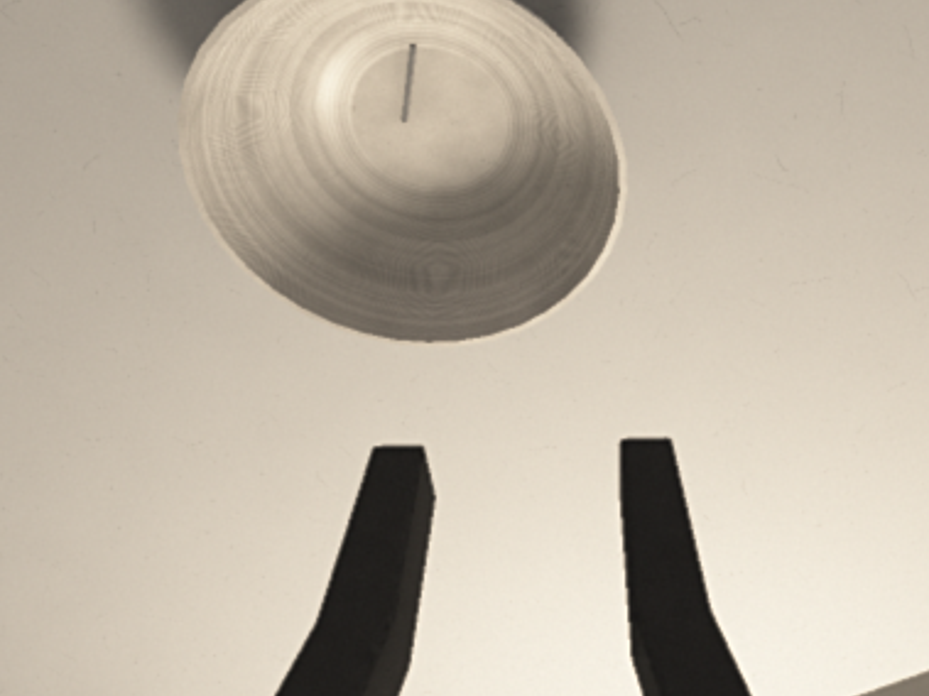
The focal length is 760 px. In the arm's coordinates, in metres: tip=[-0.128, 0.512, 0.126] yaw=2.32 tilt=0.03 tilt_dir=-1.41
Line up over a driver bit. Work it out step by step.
Driver bit: at (408, 82)
Going straight down, the gripper lands at: (556, 45)
Offset right in the image: about -0.069 m
Offset up in the image: about -0.036 m
Image right, in the arm's axes = (cos(yaw), sin(yaw)) = (cos(2.32), sin(2.32)) = (-0.681, 0.732)
Image up, in the arm's axes = (-sin(yaw), cos(yaw)) = (-0.732, -0.681)
Move = offset right * image right + offset up * image up = -0.069 * (-0.681, 0.732) + (-0.036) * (-0.732, -0.681) = (0.073, -0.026) m
New position = tip + move = (-0.128, 0.512) + (0.073, -0.026) = (-0.055, 0.486) m
Length of the move = sqrt(0.073^2 + (-0.026)^2) = 0.077 m
Lined up already (within 0.02 m)? 0.077 >= 0.02, so no
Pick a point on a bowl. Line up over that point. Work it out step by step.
Bowl: at (393, 192)
Going straight down, the gripper lands at: (556, 45)
Offset right in the image: about -0.085 m
Offset up in the image: about -0.094 m
Image right, in the arm's axes = (cos(yaw), sin(yaw)) = (cos(2.32), sin(2.32)) = (-0.681, 0.732)
Image up, in the arm's axes = (-sin(yaw), cos(yaw)) = (-0.732, -0.681)
Move = offset right * image right + offset up * image up = -0.085 * (-0.681, 0.732) + (-0.094) * (-0.732, -0.681) = (0.127, 0.002) m
New position = tip + move = (-0.128, 0.512) + (0.127, 0.002) = (-0.001, 0.514) m
Length of the move = sqrt(0.127^2 + 0.002^2) = 0.127 m
Lined up already (within 0.02 m)? 0.127 >= 0.02, so no
